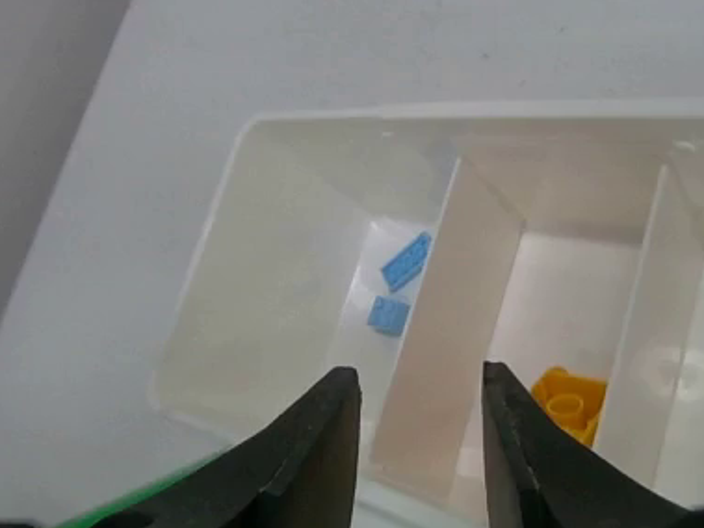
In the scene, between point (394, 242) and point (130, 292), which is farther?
point (130, 292)

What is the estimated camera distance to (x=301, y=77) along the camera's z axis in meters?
0.496

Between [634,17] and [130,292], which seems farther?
[130,292]

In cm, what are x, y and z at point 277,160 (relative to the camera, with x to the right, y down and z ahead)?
(-3.5, -4.9, 36.2)

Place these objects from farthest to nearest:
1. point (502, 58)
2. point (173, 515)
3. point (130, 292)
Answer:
point (130, 292) > point (502, 58) > point (173, 515)

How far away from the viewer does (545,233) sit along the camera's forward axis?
1.075 ft

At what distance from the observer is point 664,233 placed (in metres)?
0.238

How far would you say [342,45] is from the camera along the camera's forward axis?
47.9cm

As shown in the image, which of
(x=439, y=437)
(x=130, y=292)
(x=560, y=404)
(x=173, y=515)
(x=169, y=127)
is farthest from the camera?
(x=169, y=127)

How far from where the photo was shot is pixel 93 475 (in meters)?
0.494

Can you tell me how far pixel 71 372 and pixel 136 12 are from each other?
0.333 meters

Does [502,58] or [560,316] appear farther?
[502,58]

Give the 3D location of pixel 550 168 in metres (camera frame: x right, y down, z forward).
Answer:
(0.075, -0.036, 0.273)

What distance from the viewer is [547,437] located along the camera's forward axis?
0.322 ft

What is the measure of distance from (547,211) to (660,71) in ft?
0.283

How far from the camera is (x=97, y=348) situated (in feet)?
1.778

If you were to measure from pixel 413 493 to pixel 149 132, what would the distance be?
442mm

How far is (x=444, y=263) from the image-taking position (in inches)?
11.53

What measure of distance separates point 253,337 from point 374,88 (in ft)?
0.573

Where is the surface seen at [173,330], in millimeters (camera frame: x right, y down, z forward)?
(-78, 29, 335)

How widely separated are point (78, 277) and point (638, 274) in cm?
47.1

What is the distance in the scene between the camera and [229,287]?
0.352m

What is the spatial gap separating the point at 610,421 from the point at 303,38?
0.369m
